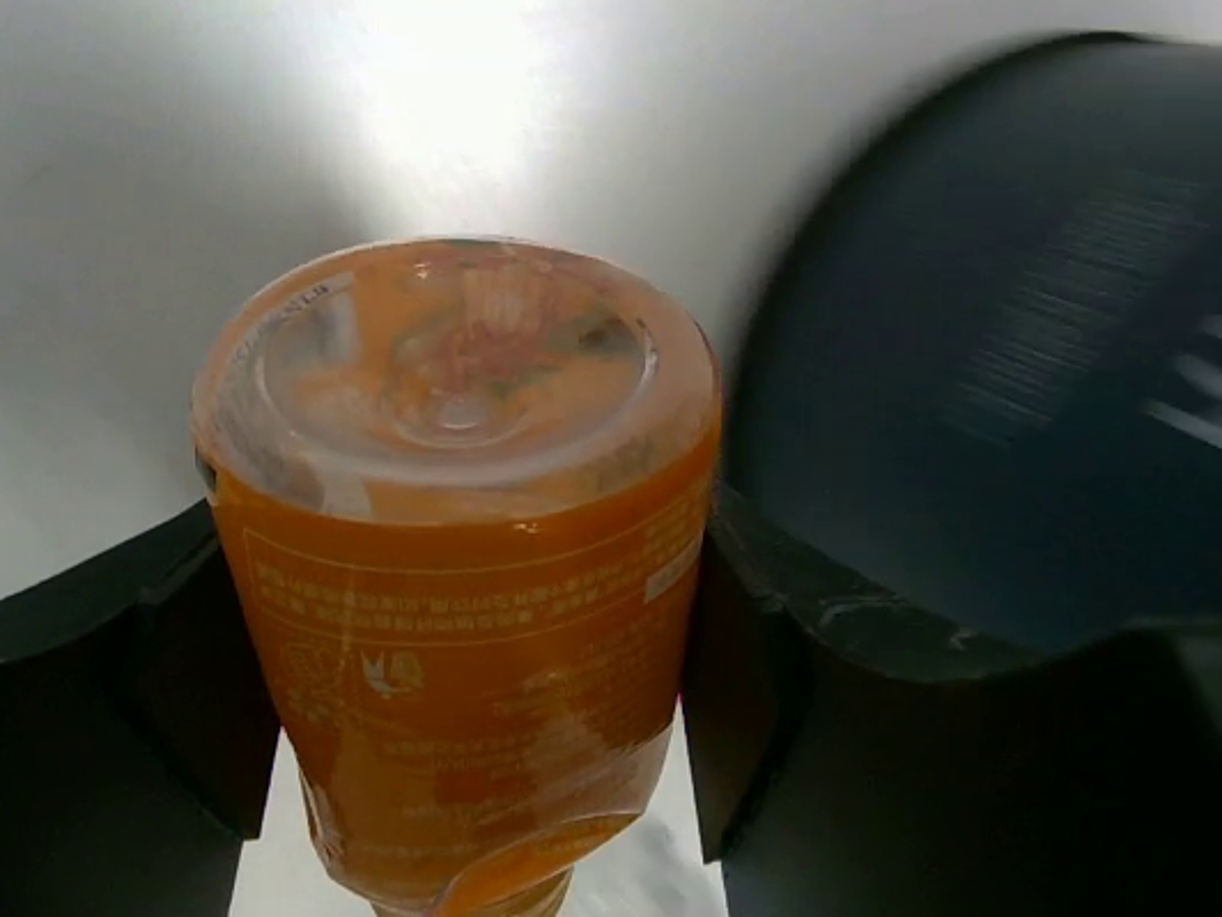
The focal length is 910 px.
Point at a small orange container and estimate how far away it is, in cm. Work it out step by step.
Position in the image: (458, 433)
Opposite edges: (235, 578), (694, 578)
Size in pixels = 694 - 235 = 459 px
Physical size ≈ 5.1 cm
Distance from the camera = focal length × physical size / size in pixels = 910 × 5.1 / 459 = 10.1 cm
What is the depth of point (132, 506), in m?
0.26
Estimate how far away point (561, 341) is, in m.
0.11
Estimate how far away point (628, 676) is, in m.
0.10
